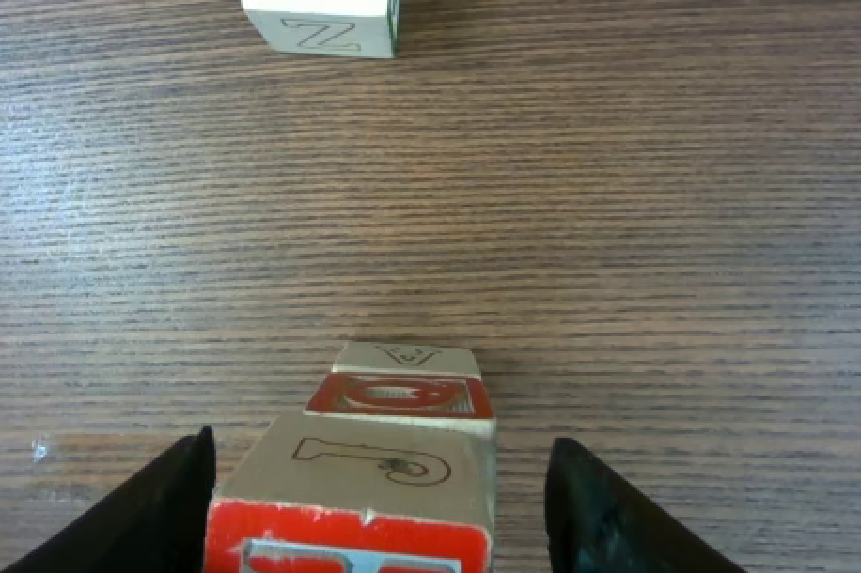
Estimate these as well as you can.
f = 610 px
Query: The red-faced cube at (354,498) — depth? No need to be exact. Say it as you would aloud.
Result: Seven centimetres
